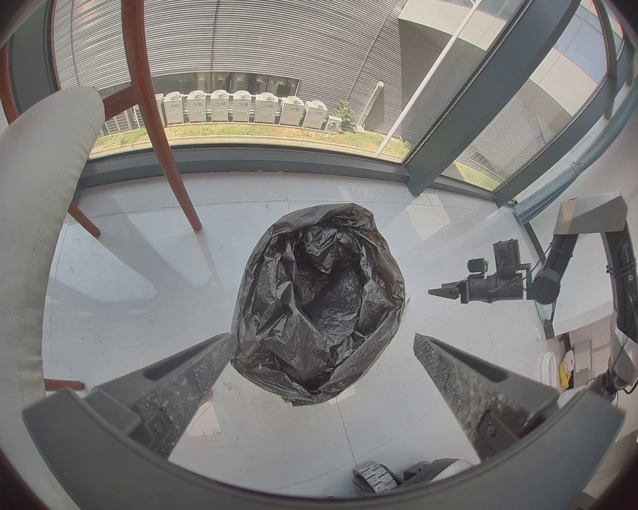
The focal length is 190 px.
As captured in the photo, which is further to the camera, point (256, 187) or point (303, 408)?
point (256, 187)

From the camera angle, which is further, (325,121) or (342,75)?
(325,121)

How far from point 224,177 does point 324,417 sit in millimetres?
766

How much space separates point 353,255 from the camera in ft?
1.001

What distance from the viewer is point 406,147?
30.72 inches

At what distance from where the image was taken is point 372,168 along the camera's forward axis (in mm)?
771

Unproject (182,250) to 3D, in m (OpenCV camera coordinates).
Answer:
(-0.366, -0.010, 0.436)

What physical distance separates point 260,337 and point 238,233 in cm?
38.7

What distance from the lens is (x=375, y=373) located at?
460mm

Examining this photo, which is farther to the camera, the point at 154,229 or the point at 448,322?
the point at 448,322

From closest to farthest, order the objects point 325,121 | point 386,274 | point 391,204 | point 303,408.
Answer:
point 386,274 → point 303,408 → point 325,121 → point 391,204

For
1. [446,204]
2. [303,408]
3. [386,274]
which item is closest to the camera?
[386,274]

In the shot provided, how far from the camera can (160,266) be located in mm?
400

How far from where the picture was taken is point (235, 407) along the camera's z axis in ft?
1.087

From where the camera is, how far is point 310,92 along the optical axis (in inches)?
19.36

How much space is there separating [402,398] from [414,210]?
0.766 m

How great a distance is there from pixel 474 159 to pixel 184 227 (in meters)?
1.609

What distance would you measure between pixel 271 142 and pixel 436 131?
73.3cm

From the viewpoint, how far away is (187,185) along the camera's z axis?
1.691 feet

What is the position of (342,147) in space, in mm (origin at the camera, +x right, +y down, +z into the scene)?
(103, -458, 729)

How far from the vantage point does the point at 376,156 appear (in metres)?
0.806

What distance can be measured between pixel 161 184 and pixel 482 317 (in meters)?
1.413

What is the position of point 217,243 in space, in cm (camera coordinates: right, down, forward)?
(-27.8, -3.0, 47.8)
